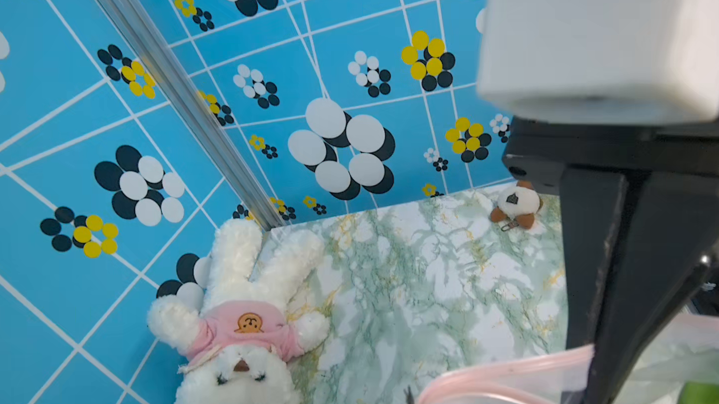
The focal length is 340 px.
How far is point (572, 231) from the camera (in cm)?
11.6
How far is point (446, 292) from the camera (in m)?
0.528
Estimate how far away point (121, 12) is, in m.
0.512
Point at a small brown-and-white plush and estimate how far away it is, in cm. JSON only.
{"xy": [520, 201], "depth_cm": 58.1}
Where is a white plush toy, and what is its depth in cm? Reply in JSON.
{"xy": [236, 397], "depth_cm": 40.0}
